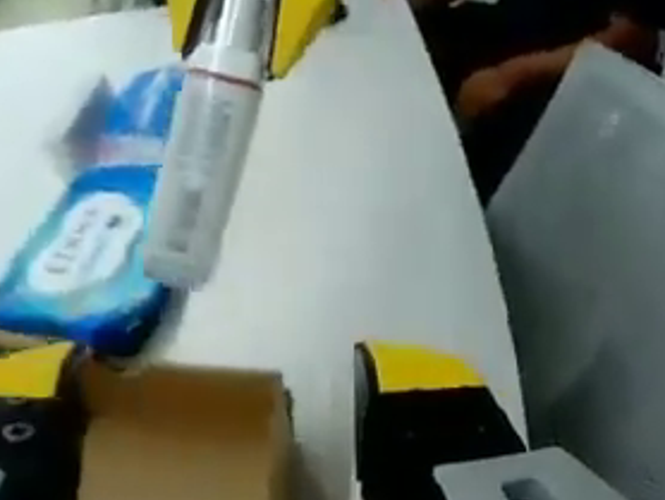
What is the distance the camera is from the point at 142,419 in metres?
0.274

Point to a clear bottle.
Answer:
(206, 149)

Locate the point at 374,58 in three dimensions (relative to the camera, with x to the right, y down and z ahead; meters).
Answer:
(0.055, -0.222, 0.569)

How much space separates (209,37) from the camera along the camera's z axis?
16.9 cm

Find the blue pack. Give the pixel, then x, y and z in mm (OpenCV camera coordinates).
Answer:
(80, 266), at (-171, 18, 319)

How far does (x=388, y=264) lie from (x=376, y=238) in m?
0.027

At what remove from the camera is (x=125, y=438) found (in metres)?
0.277

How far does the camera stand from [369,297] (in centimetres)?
35.4

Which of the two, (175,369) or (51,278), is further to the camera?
(51,278)

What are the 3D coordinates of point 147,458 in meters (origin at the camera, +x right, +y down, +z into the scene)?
(-0.100, 0.129, 0.270)

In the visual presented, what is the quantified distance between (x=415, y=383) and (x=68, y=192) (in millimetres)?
373

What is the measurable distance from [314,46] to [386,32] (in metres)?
0.100

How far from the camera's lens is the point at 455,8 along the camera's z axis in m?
1.033

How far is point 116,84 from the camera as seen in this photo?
0.560 m

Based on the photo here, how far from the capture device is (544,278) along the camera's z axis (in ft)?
1.117

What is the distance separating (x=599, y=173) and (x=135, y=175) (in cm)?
35.1

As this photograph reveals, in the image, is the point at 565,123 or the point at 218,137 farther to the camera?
the point at 565,123

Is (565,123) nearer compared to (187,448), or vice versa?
(187,448)

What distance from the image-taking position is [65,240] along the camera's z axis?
339 millimetres
